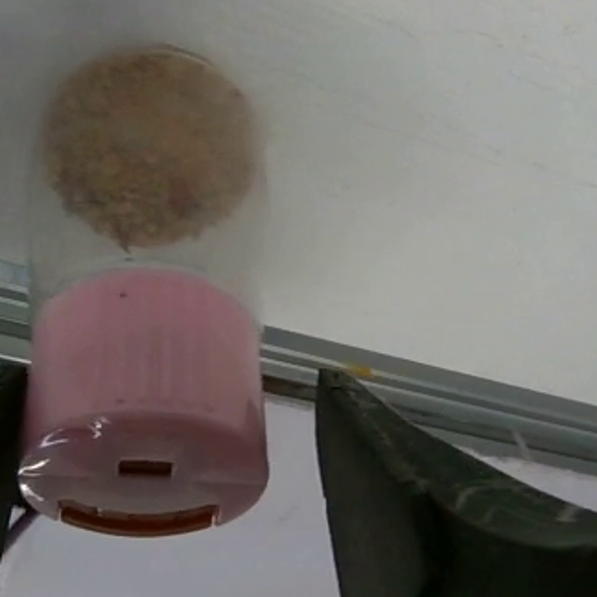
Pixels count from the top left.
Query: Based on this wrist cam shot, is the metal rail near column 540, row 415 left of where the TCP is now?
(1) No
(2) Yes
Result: 1
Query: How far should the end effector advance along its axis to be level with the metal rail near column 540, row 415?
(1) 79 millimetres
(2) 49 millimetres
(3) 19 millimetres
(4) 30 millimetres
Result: 1
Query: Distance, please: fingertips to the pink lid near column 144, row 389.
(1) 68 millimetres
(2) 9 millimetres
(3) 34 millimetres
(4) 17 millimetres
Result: 3
